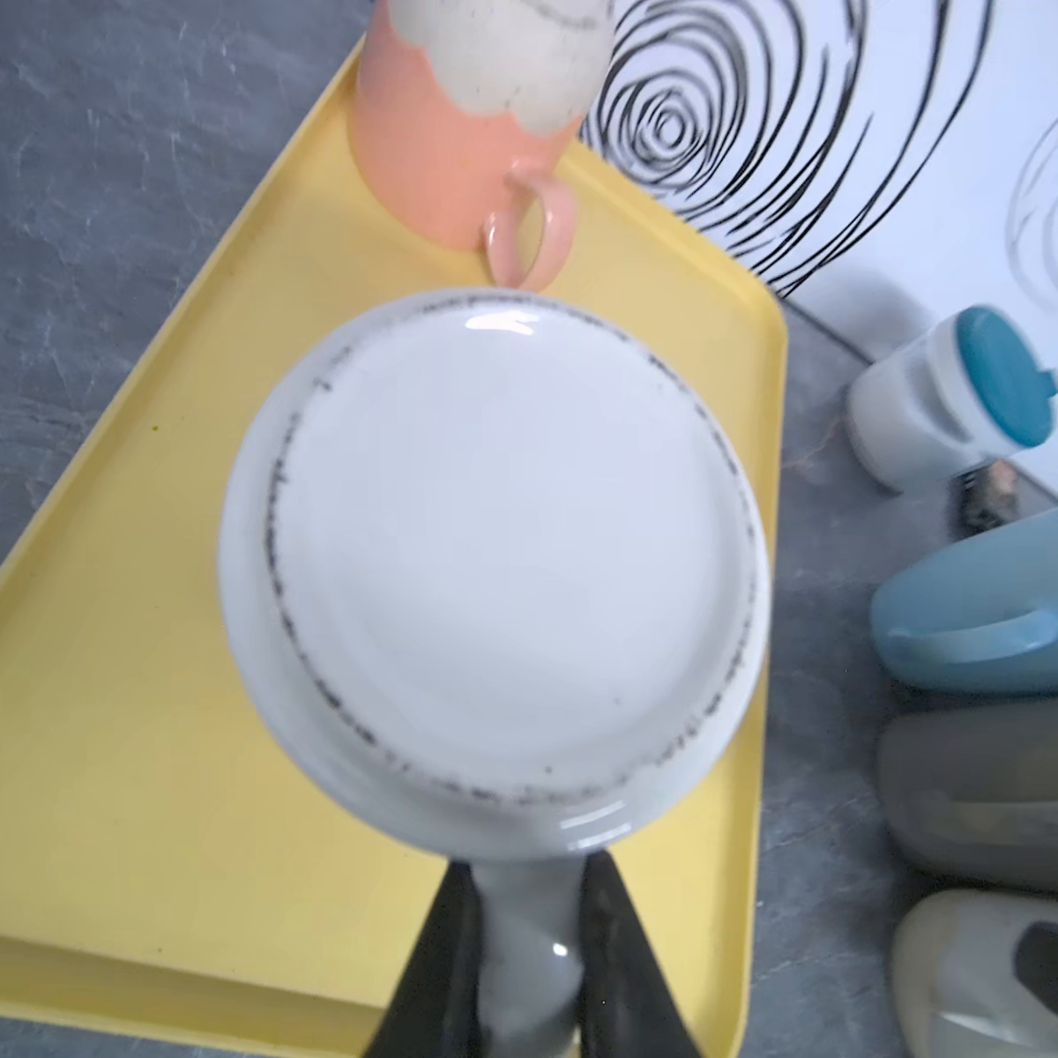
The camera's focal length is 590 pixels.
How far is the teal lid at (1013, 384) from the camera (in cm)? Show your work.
Actual size ≈ 8.5 cm
Endpoints: (957, 316), (1052, 431)
Apparent size = √((1052 - 957)² + (431 - 316)²) = 149 px
Distance = focal length · actual size / apparent size = 590 · 8.5 / 149 = 33.7 cm
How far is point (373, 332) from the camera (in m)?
0.085
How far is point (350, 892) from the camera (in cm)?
18.0
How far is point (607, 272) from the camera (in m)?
0.317
